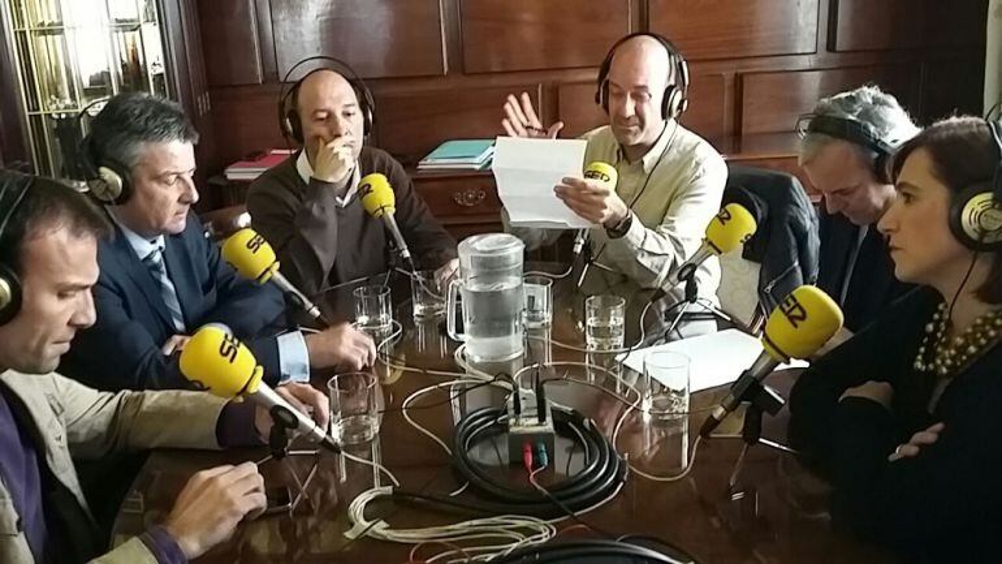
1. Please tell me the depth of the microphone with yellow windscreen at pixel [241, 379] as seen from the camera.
2.145 m
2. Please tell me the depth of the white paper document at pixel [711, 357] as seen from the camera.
2.632 m
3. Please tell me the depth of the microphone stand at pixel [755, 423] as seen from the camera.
2.226 m
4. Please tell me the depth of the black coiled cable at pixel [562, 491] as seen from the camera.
2.131 m
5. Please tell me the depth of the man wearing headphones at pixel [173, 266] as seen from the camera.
2.957 m
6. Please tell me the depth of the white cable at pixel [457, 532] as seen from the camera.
2.072 m
